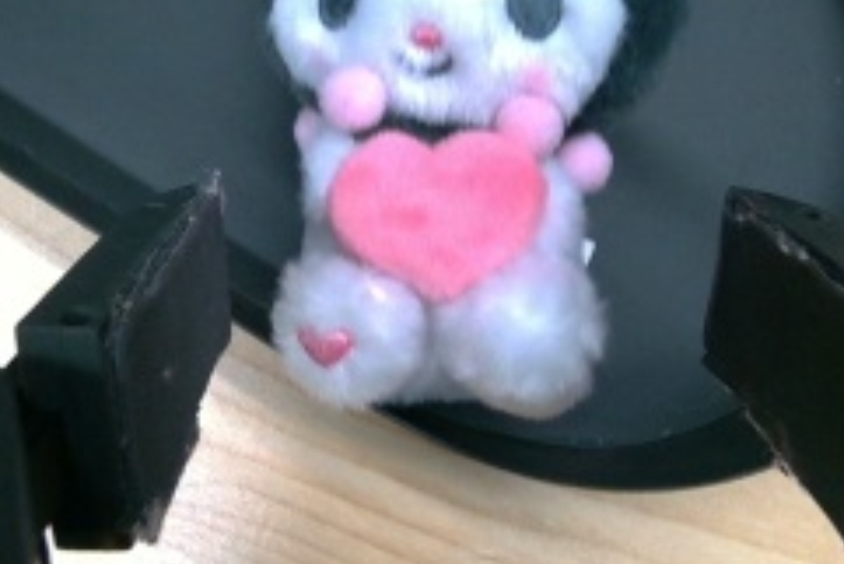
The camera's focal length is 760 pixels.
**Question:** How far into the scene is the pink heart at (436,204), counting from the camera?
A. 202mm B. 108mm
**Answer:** B

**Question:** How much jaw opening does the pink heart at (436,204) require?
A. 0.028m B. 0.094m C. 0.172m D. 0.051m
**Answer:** A

